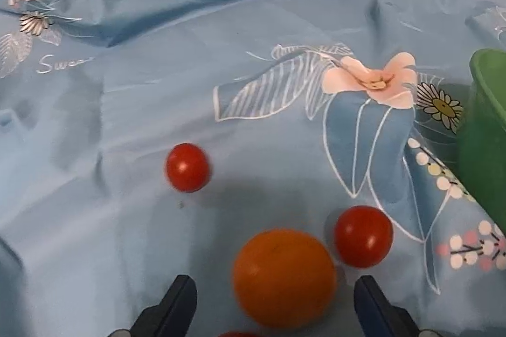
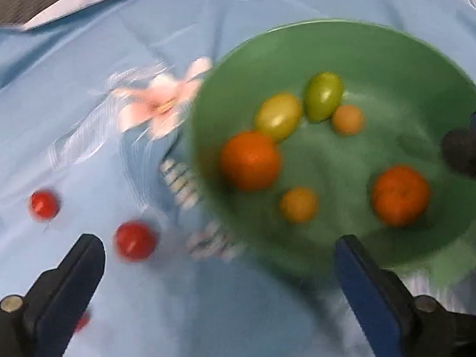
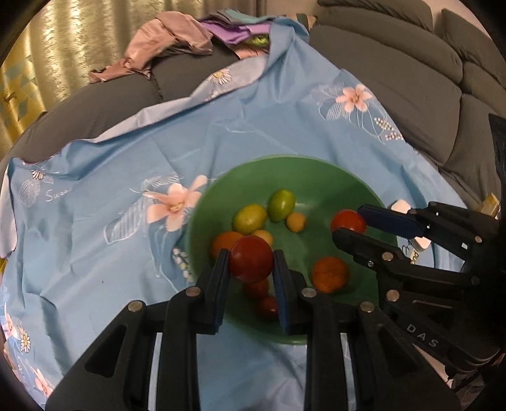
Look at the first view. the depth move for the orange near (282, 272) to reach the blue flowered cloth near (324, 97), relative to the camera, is farther
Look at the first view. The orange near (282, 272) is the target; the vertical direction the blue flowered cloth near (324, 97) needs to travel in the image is down.
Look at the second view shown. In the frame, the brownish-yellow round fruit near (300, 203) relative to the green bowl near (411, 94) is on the left.
